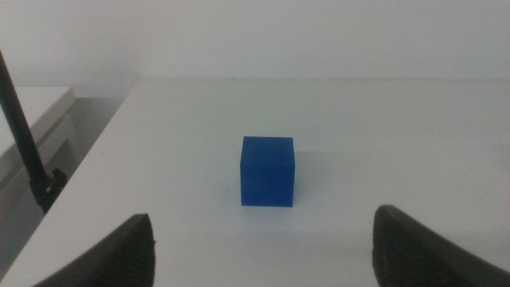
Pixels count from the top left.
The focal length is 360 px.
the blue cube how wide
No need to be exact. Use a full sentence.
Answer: The blue cube is roughly 2 inches across.
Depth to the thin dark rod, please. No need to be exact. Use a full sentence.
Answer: From the lens, the thin dark rod is about 17 inches away.
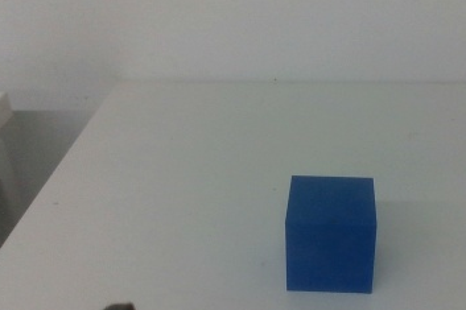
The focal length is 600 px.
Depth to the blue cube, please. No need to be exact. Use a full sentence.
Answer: From the lens, the blue cube is about 13 inches away.
